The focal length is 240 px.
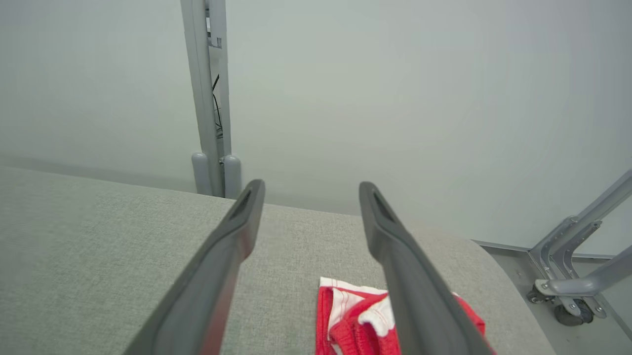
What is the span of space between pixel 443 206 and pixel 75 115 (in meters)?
0.930

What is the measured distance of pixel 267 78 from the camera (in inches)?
18.65

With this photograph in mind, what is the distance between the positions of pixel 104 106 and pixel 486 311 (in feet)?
2.454

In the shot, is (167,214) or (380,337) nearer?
(380,337)

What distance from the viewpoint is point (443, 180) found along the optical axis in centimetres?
61.0

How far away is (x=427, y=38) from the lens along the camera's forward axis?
1.378 ft

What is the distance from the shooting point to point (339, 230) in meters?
0.313

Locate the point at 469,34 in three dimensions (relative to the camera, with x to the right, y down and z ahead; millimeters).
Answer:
(272, -245, 413)

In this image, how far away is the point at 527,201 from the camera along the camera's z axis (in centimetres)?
64.4

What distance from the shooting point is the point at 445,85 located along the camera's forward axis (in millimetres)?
468

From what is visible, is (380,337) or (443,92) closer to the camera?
(380,337)

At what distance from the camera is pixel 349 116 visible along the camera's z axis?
20.29 inches

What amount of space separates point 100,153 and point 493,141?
0.930m

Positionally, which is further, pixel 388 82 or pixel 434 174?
pixel 434 174

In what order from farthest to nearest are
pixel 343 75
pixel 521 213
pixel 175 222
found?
pixel 521 213 > pixel 343 75 > pixel 175 222

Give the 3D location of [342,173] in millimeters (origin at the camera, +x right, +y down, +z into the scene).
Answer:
(71, -1, 610)

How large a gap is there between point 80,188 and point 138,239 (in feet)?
0.457

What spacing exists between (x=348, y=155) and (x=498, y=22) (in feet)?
1.198

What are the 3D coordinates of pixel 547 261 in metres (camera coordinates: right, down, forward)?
(0.708, 0.267, 0.700)

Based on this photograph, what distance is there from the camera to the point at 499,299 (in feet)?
0.899

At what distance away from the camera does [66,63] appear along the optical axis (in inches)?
17.74

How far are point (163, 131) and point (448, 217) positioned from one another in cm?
77.3

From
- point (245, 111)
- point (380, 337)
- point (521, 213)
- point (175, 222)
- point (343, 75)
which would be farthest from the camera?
point (521, 213)
